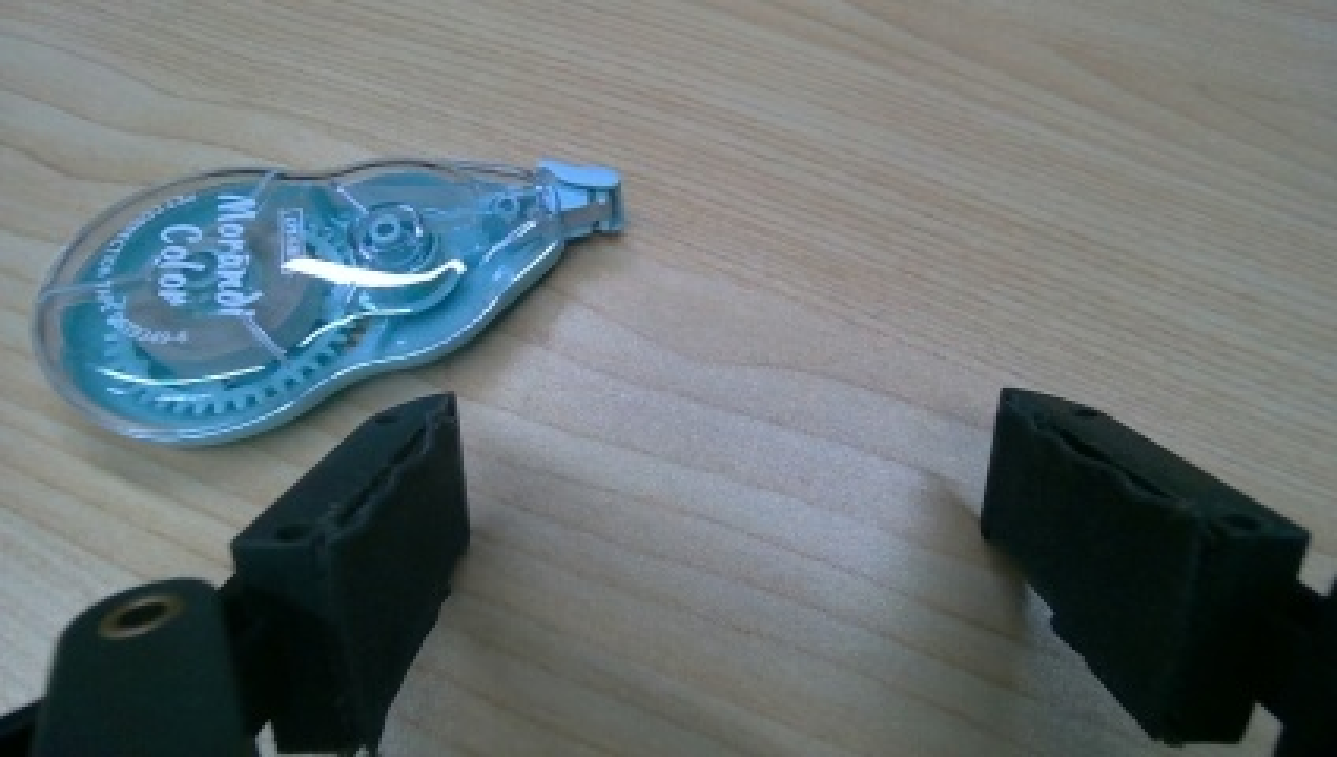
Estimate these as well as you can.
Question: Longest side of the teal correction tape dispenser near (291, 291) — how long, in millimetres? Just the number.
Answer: 95

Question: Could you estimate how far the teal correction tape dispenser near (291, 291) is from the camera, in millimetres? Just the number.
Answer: 109

